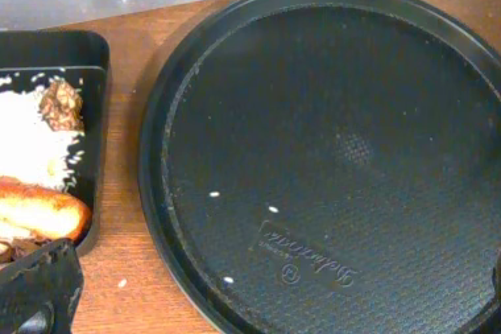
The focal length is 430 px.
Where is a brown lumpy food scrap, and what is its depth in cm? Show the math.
Location: (59, 106)
Endpoints: (40, 105), (81, 105)
Apparent size = 81 - 40 = 41 px
Real size ≈ 3.3 cm
Depth = focal length · real size / apparent size = 430 · 3.3 / 41 = 34.6 cm
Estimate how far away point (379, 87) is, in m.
0.414
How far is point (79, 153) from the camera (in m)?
0.346
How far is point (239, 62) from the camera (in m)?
0.405
